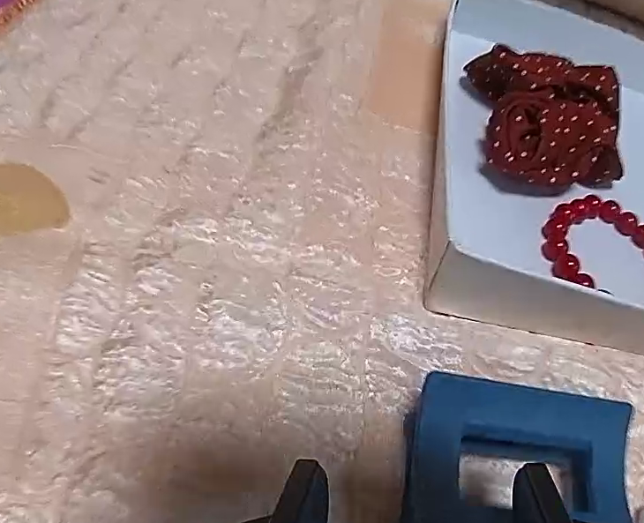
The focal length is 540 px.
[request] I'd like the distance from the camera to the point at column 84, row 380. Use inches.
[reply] 6.0
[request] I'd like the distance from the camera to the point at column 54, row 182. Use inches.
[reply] 7.9
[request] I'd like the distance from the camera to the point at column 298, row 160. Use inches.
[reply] 8.4
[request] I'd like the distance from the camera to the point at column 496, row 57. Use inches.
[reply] 8.8
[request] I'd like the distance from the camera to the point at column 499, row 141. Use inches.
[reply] 8.1
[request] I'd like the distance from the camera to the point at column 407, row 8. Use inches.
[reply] 12.0
